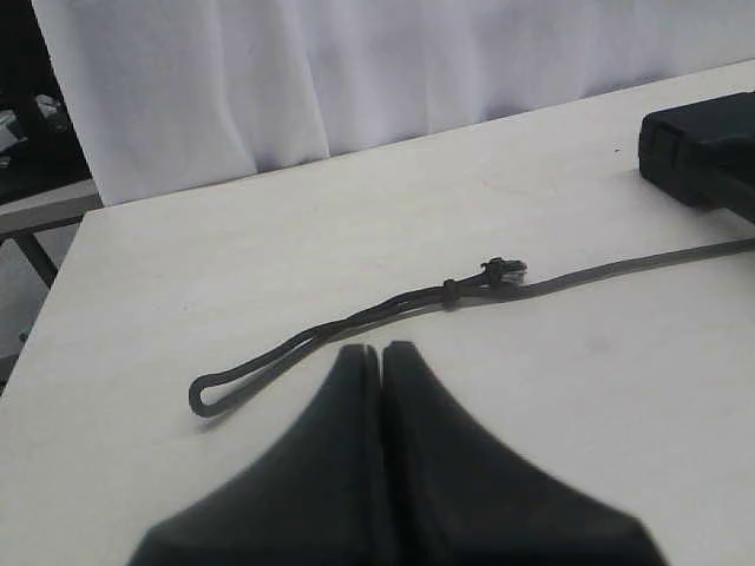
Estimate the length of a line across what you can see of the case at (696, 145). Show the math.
True size ≈ 9.2 cm
Opposite edges: (696, 103), (696, 208)
Size in pixels = 208 − 103 = 105 px
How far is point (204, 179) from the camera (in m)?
0.666
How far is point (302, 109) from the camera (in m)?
0.641
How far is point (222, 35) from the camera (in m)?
0.586
